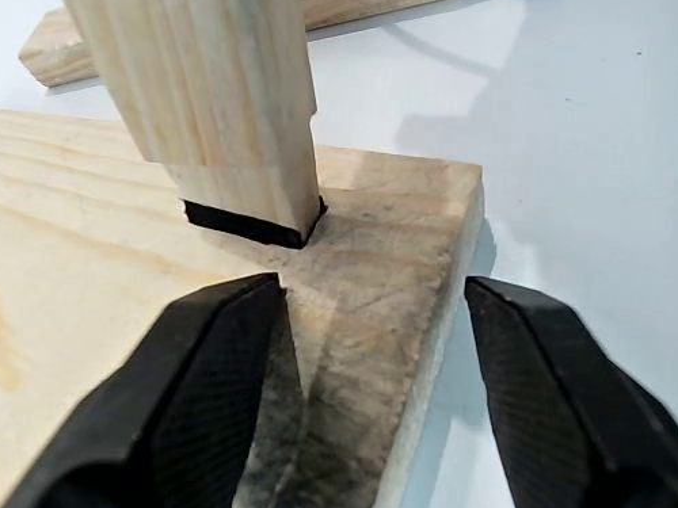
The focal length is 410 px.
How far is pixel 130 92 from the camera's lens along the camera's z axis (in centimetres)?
8.3

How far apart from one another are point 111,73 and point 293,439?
78 mm

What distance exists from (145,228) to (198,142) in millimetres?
45

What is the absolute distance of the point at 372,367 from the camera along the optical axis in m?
0.084

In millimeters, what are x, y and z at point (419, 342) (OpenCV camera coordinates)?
(17, 18, 83)

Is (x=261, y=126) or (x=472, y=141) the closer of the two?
(x=261, y=126)

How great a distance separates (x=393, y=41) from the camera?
0.189 metres

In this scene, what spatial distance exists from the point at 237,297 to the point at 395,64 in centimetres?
14.6

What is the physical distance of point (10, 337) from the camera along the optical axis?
114mm

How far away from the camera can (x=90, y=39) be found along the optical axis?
0.078m

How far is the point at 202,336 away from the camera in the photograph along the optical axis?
2.63 inches

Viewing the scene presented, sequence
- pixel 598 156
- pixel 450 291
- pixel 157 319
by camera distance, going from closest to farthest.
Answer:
1. pixel 157 319
2. pixel 450 291
3. pixel 598 156

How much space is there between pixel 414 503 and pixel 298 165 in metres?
0.085

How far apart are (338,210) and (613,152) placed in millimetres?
95

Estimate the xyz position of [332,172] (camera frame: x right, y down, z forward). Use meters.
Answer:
(-0.002, -0.023, 0.115)

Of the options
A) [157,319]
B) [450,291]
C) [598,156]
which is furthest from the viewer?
[598,156]

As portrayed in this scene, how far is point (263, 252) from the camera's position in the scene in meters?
0.108

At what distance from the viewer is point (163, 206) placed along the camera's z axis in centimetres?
12.5

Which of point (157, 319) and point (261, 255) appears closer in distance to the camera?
point (157, 319)

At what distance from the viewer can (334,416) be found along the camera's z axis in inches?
3.20

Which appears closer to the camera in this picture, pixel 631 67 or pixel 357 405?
pixel 357 405

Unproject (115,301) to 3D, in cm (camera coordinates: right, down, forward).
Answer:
(-5.8, 1.2, 11.1)

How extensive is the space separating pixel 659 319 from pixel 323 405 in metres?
0.089
